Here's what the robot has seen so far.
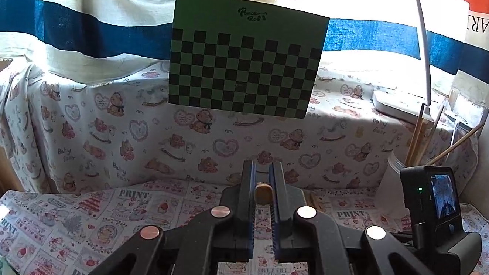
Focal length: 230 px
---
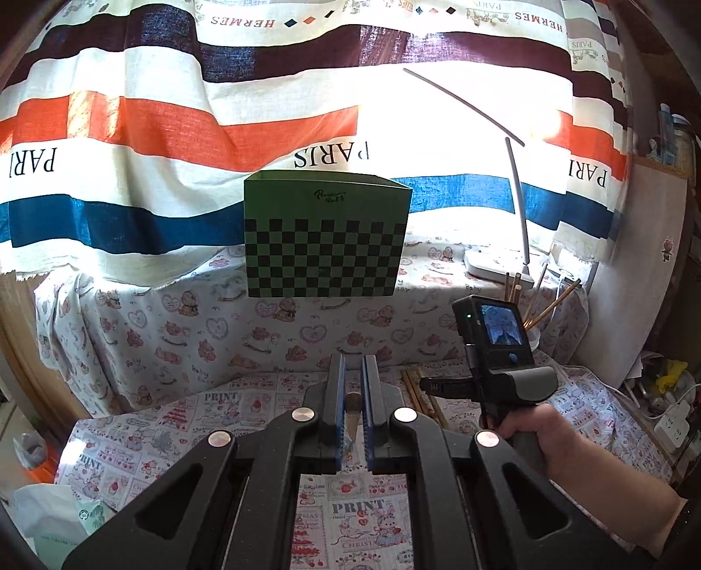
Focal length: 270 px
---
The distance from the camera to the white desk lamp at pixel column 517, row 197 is 35.7 cm.
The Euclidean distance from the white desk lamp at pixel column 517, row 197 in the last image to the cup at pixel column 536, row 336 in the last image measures 22.7 cm.
